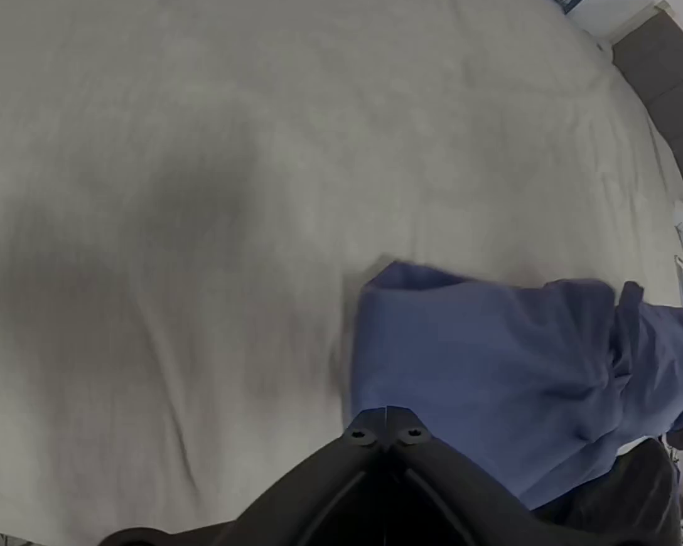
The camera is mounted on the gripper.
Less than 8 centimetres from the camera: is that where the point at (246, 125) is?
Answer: no
